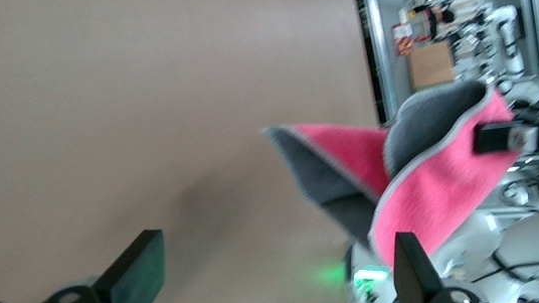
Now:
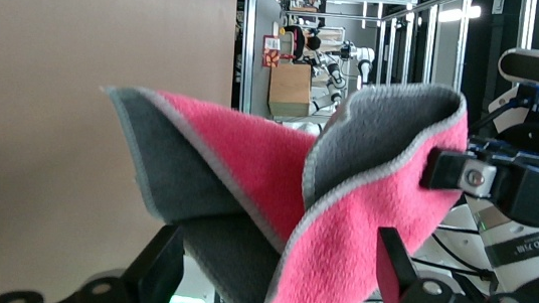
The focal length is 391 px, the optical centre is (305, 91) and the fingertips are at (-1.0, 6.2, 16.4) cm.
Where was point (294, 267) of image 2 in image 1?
[387, 219]
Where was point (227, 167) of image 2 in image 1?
[342, 164]
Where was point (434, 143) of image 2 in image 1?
[476, 121]
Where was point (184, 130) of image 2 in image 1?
[309, 146]
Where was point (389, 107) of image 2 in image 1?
[437, 103]
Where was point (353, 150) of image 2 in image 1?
[417, 137]
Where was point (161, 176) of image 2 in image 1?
[307, 176]
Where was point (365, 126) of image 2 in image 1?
[422, 119]
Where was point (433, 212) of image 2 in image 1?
[492, 170]
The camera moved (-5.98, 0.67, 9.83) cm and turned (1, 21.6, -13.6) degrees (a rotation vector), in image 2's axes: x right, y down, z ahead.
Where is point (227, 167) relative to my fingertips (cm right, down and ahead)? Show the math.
In image 1: (342, 164)
Lens distortion: small
Corrected for the turn = (342, 164) rotated by (-1, -21.6, 13.6) degrees = (172, 163)
Parallax in x = 172 - 227 = -55 px
Pixels from centre = 172 - 305 = -133 px
Depth = (focal length * move right - pixels from centre * move ahead) / parallax = (391 * (-5.98) - (-133) * 9.83) / (-55) = (-2338.18 - (-1307.39)) / (-55) = -1030.79 / (-55) = 18.7 cm
Right of the camera = (x - centre x) * depth / focal length = (227 - 305) * 18.7 / 391 = -3.7 cm
Down from the camera = (y - centre y) * depth / focal length = (167 - 91) * 18.7 / 391 = 3.6 cm
From the fingertips = (right, down, depth) - fingertips = (-3.7, 3.6, 18.7) - (-1.0, 6.2, 16.4) = (-2.7, -2.6, 2.3) cm
Between the fingers? no
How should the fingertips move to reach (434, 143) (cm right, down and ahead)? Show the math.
In image 1: (476, 121)
Lens distortion: small
Corrected for the turn = (476, 121) rotated by (-1, -21.6, 13.6) degrees = (309, 145)
Parallax in x = 309 - 434 = -125 px
Pixels from centre = 309 - 305 = 4 px
Depth = (focal length * move right - pixels from centre * move ahead) / parallax = (391 * (-5.98) - 4 * 9.83) / (-125) = (-2338.18 - 39.32) / (-125) = -2377.5 / (-125) = 19.0 cm
Right of the camera = (x - centre x) * depth / focal length = (434 - 305) * 19.0 / 391 = 6.3 cm
Down from the camera = (y - centre y) * depth / focal length = (143 - 91) * 19.0 / 391 = 2.5 cm
From the fingertips = (right, down, depth) - fingertips = (6.3, 2.5, 19.0) - (-1.0, 6.2, 16.4) = (7.3, -3.7, 2.6) cm
Between the fingers? no
